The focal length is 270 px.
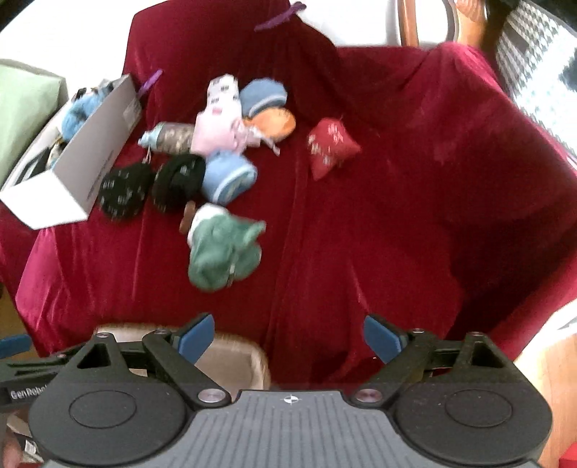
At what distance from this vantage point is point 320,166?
1.136ft

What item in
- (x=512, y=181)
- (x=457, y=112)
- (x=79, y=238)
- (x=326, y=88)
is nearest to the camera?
(x=512, y=181)

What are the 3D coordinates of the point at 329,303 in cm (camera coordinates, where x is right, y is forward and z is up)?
(4.2, 27.0, -5.3)

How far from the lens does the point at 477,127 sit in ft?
0.779

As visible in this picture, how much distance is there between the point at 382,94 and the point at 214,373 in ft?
1.567

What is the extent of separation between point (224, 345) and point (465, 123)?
0.387 metres

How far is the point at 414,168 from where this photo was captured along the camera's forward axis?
34.5 centimetres

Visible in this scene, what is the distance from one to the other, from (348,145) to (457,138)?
14.9 centimetres

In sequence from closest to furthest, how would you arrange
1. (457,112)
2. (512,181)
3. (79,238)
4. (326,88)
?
(512,181) → (457,112) → (79,238) → (326,88)

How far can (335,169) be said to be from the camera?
0.359 m

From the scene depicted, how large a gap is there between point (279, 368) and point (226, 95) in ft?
1.337

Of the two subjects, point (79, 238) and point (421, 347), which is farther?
point (79, 238)

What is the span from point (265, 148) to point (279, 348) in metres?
0.287

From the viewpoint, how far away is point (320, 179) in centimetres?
35.1

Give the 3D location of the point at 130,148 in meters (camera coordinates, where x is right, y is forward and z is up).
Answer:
(-0.302, 0.425, 0.198)

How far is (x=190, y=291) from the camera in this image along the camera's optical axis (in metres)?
0.285

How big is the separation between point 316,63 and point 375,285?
0.372 metres

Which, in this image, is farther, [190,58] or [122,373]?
[190,58]

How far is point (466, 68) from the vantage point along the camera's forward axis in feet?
0.783

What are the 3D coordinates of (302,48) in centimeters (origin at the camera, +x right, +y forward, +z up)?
(2.5, 36.0, 34.7)

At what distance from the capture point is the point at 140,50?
1.106ft

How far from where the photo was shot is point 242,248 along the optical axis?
10.40 inches

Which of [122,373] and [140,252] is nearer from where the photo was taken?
[122,373]
